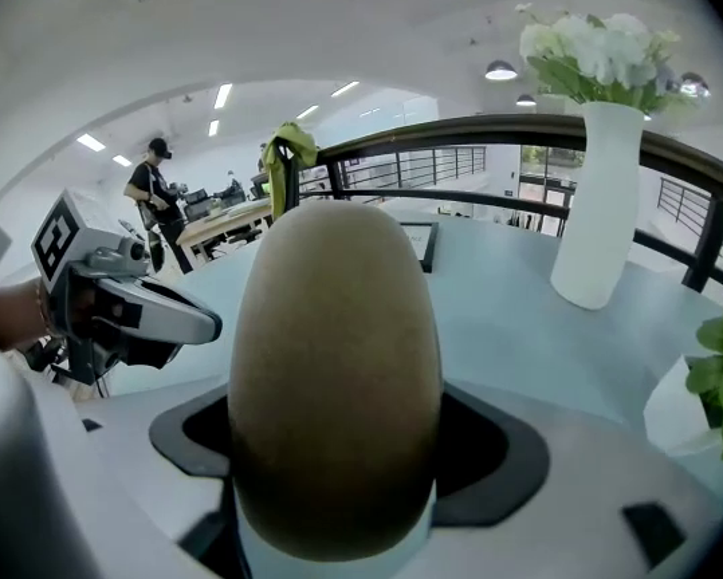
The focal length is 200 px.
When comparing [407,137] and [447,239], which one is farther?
[407,137]

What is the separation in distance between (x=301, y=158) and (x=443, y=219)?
773mm

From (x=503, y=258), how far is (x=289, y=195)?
939 mm

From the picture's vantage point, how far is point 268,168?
32.15 inches

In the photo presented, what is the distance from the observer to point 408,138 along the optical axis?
558 mm

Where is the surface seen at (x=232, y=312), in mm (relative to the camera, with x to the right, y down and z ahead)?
(-206, 40, 288)

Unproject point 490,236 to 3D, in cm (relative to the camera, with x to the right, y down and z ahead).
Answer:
(26.6, -10.6, 37.4)

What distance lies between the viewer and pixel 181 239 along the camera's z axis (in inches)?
40.93

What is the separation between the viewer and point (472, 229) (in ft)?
1.34

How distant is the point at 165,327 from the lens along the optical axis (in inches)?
4.32

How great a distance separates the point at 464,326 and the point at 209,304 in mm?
406

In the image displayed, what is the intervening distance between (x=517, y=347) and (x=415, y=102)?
206.62 inches

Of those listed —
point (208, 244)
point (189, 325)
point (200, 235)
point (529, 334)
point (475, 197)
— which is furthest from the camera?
point (208, 244)

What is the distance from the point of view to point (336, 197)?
1.02m

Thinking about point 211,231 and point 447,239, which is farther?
point 211,231

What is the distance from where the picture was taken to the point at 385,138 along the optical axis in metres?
0.62

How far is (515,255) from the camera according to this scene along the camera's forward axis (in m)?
0.30

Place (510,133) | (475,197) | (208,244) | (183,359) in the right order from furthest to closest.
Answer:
1. (208,244)
2. (475,197)
3. (510,133)
4. (183,359)

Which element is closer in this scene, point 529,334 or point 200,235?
point 529,334

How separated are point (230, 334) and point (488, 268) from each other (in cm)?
39.5

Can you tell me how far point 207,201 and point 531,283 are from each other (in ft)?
10.26

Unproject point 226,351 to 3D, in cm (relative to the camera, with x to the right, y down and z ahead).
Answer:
(-17.1, 8.2, 22.1)

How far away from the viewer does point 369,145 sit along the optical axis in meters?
0.68
